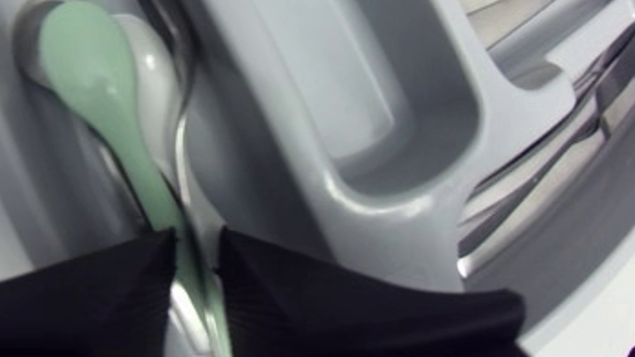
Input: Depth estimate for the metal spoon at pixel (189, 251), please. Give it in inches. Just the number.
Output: 4.4
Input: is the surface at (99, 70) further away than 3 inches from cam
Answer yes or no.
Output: Yes.
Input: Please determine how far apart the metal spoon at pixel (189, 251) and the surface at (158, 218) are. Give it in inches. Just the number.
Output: 0.5
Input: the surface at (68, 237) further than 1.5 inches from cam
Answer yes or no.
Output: Yes.
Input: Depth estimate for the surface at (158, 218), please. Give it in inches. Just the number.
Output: 4.2
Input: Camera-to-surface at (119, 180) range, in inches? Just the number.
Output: 4.2
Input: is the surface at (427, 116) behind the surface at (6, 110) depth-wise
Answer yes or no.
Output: Yes.
